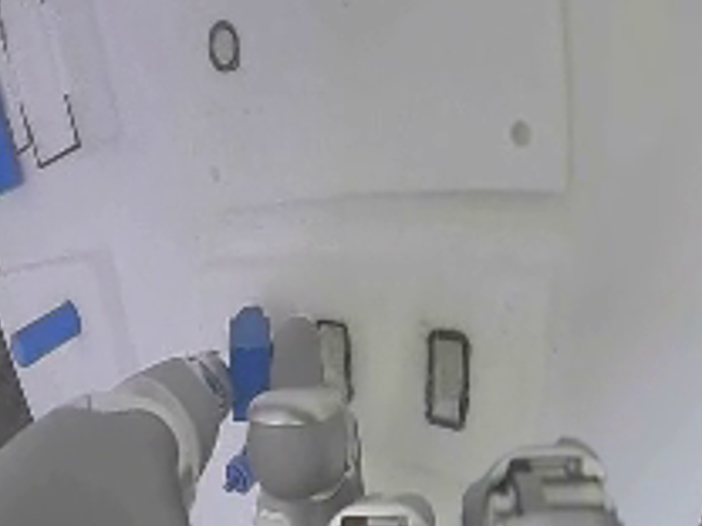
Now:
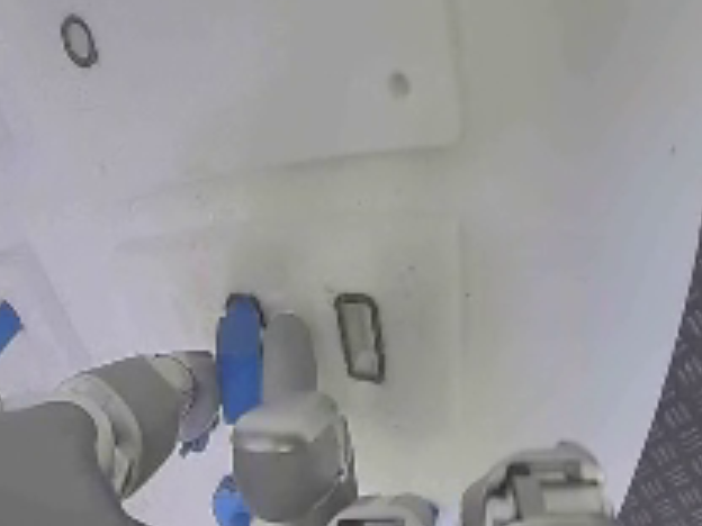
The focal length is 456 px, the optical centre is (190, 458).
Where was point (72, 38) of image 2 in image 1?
[218, 43]
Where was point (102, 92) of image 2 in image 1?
[235, 99]
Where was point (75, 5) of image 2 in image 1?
[229, 12]
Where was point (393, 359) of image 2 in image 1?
[476, 404]
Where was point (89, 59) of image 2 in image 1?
[230, 65]
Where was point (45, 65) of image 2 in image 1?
[183, 65]
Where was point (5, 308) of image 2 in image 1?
[66, 308]
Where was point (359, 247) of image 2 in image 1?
[458, 286]
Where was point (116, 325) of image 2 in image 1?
[184, 346]
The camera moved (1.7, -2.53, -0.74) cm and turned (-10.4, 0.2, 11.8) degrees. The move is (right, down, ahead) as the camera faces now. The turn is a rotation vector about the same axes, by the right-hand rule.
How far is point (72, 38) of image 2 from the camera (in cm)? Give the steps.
Match in image 1: (218, 43)
Lens distortion: too large to triangulate
Estimated depth ≈ 10.0 cm
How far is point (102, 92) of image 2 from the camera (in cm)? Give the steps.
Match in image 1: (235, 99)
Lens distortion: too large to triangulate
Estimated depth ≈ 10.7 cm
